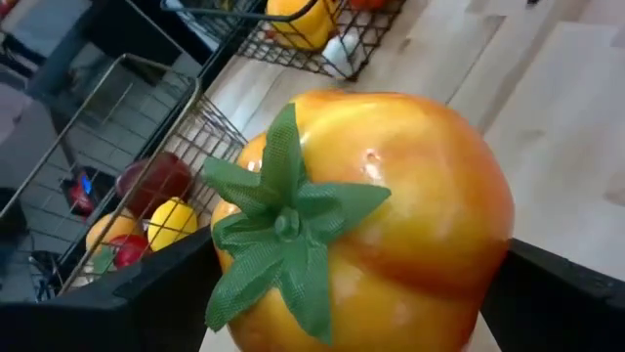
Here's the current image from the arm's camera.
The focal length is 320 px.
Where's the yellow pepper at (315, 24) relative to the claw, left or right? Left.
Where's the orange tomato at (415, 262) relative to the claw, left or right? Right.
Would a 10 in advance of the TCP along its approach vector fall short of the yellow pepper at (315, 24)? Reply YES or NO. YES.
